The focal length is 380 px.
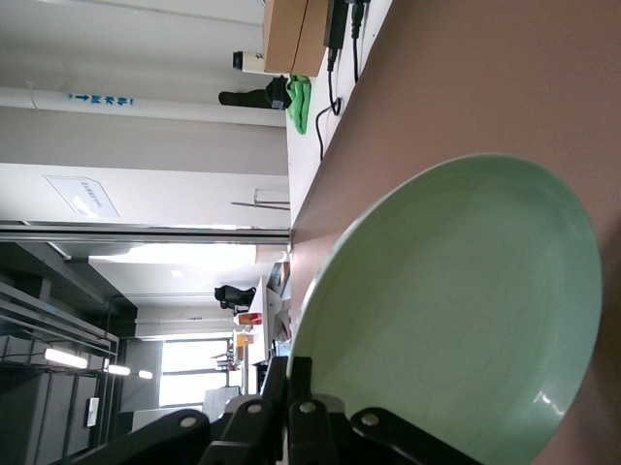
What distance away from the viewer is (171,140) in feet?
8.714

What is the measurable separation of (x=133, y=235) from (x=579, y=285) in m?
1.288

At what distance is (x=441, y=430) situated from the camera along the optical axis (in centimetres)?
18.7

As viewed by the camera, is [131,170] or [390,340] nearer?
[390,340]

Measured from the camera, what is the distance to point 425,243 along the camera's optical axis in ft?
0.536

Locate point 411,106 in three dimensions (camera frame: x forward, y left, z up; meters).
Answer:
(0.424, -0.111, 0.148)

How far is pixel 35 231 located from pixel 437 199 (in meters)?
1.409

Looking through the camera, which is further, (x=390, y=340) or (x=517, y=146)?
(x=517, y=146)

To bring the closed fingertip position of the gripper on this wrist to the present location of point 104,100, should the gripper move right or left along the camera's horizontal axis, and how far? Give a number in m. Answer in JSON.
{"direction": "left", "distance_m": 1.409}

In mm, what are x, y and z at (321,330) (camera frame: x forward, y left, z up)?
(157, -3, -39)

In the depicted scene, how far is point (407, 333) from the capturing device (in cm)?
17.7

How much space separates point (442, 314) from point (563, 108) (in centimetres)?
15.8

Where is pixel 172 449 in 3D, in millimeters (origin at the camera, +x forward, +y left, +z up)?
(100, 38, -57)

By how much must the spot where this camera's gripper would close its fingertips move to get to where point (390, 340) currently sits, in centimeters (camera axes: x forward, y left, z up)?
(1.1, -4.6, 1.4)

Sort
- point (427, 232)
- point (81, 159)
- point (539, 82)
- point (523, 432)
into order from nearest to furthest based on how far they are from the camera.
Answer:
point (427, 232)
point (523, 432)
point (539, 82)
point (81, 159)

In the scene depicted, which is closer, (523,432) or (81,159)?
(523,432)

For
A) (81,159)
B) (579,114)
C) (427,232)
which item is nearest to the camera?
(427,232)

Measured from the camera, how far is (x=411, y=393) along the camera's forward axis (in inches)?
7.23

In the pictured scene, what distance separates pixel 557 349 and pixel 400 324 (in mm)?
83

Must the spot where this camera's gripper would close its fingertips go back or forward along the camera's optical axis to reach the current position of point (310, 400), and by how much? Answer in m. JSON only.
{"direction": "back", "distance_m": 0.044}

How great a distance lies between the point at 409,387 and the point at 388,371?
0.052ft

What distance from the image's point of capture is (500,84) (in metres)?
0.286

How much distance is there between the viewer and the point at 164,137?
265.5 cm

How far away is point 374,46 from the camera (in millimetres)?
543

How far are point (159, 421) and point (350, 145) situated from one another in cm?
58.0

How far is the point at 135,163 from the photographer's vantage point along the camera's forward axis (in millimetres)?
2542

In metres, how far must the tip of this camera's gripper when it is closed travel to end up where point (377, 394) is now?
0.044
